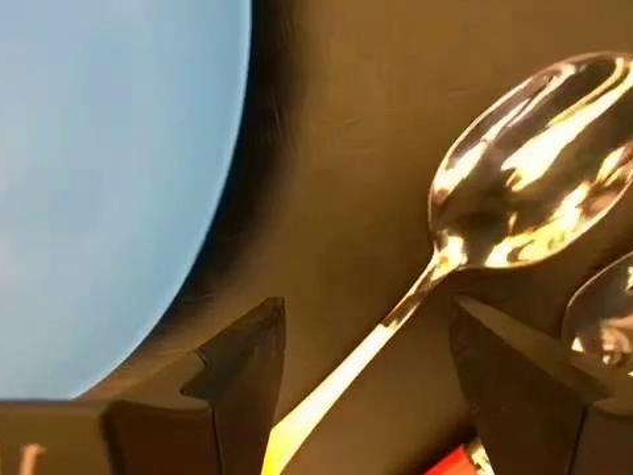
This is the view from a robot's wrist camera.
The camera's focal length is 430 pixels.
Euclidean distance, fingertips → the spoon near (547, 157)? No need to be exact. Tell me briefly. The straight-line distance between the gripper tips and the spoon near (547, 157) is 6 cm.
